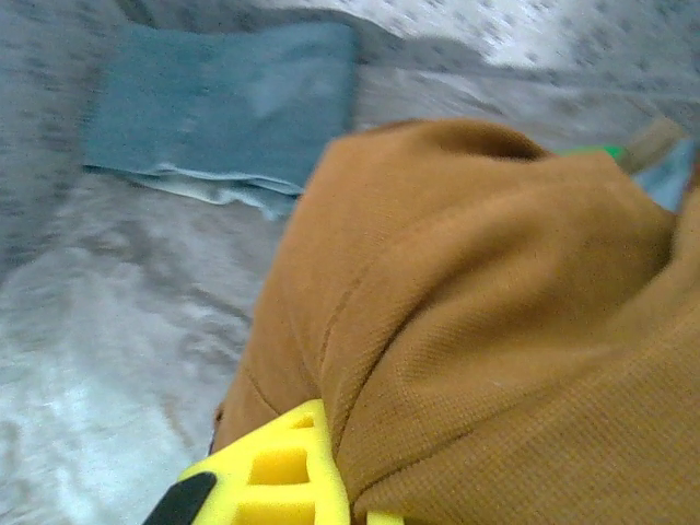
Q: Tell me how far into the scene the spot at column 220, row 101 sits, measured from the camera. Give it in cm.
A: Seen from the camera, the spot at column 220, row 101 lies at a depth of 55.4 cm.
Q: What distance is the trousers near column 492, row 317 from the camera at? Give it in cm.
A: The trousers near column 492, row 317 has a depth from the camera of 6.9 cm.
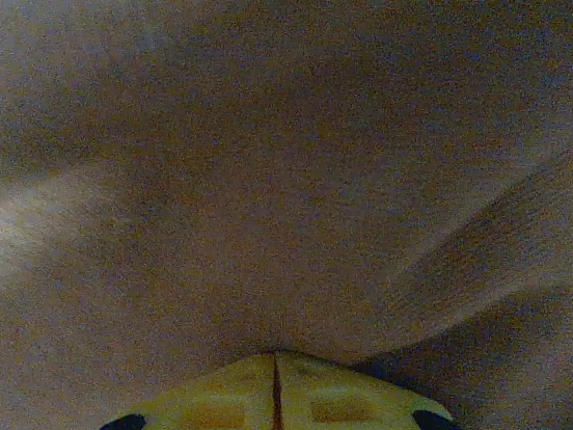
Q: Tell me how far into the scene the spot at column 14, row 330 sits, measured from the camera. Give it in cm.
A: Seen from the camera, the spot at column 14, row 330 lies at a depth of 9.6 cm.
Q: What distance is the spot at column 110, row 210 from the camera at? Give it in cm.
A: The spot at column 110, row 210 has a depth from the camera of 8.5 cm.
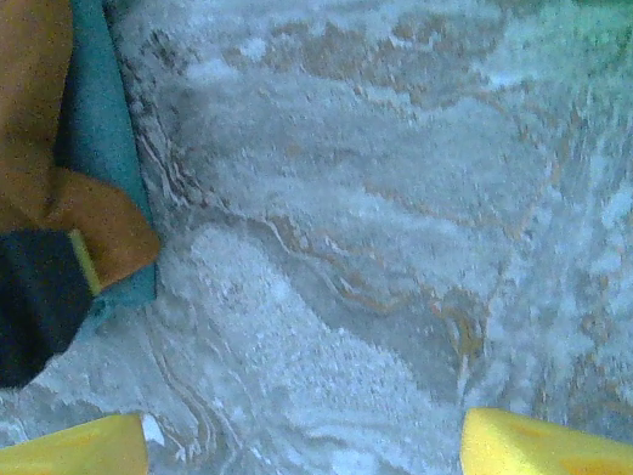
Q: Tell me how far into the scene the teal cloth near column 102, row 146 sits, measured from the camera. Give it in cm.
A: Seen from the camera, the teal cloth near column 102, row 146 lies at a depth of 28.2 cm.
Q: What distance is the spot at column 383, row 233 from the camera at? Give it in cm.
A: The spot at column 383, row 233 has a depth from the camera of 22.7 cm.
